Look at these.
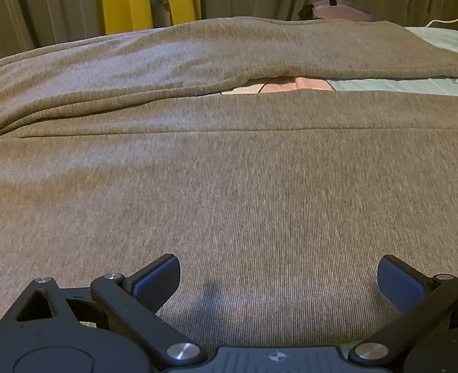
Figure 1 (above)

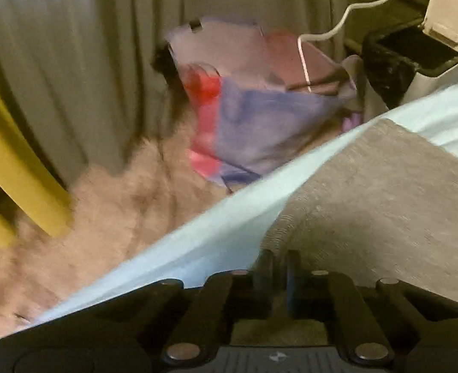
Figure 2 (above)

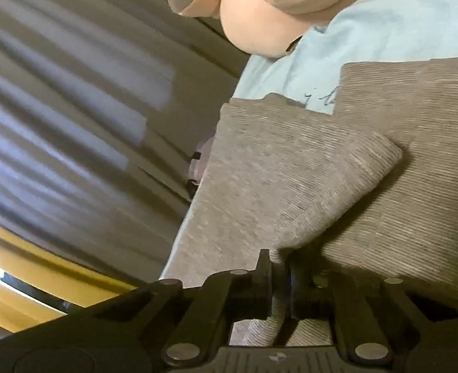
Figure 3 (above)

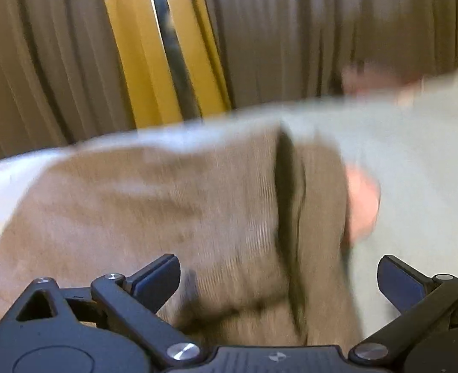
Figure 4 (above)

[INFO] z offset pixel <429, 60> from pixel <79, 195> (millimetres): 675
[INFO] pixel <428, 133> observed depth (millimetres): 311
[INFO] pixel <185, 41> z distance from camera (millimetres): 988
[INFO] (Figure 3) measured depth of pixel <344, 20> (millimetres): 196
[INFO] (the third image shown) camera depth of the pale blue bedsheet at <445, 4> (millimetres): 123
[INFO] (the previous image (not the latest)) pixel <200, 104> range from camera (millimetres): 1068
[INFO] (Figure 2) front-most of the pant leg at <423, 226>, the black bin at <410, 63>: pant leg
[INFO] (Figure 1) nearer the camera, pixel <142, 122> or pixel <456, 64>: pixel <142, 122>
